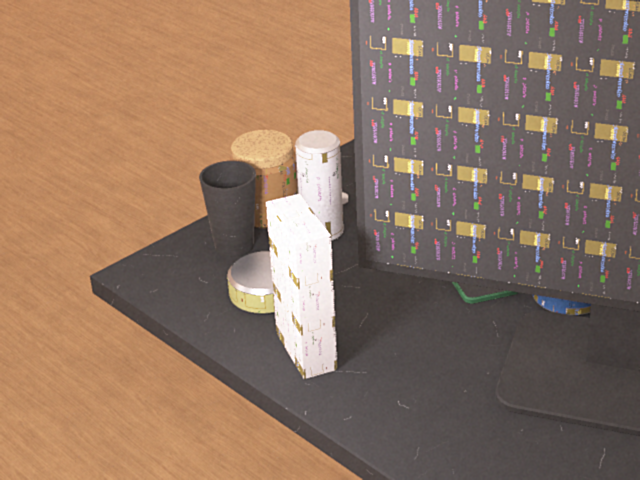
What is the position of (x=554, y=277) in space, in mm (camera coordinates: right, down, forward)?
(238, 38, 1299)

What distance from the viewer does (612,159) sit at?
120.5 centimetres

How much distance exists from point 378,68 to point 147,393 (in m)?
1.417

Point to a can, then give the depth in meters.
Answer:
(321, 178), 1.529 meters

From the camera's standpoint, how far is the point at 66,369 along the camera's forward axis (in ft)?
8.487

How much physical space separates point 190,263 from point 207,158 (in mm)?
1736

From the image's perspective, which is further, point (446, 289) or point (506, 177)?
point (446, 289)

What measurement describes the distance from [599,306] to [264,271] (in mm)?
389

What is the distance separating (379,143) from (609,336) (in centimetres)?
31.5

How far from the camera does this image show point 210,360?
4.632ft

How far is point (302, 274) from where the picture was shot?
1295mm

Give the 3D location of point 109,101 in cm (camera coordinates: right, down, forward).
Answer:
(-58.7, -38.6, 356.6)

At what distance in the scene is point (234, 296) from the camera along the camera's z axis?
1470mm

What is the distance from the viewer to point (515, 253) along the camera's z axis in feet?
4.260

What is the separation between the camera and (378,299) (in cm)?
148.2

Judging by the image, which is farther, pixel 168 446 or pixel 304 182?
pixel 168 446

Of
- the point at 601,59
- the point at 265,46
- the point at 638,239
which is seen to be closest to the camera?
the point at 601,59

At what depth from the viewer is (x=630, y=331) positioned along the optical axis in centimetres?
131.6
